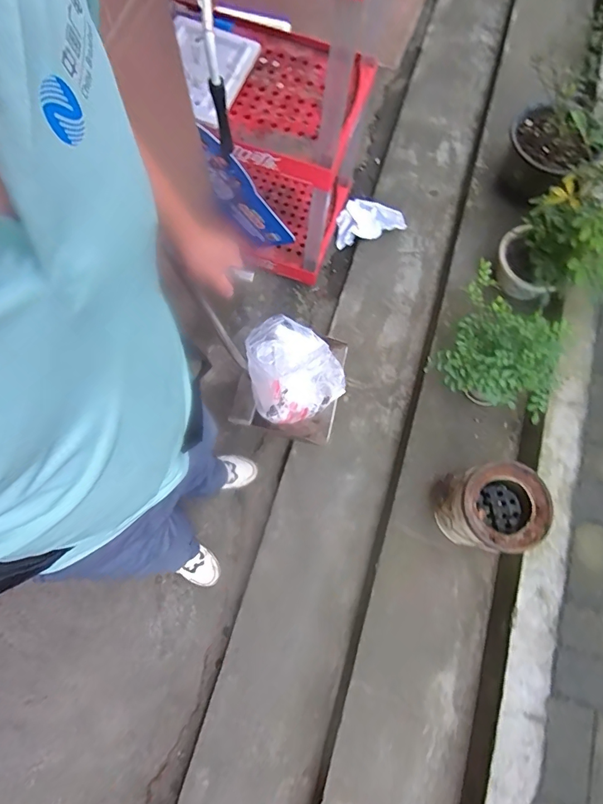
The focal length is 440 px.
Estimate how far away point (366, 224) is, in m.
1.393
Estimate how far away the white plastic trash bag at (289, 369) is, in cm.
105.0
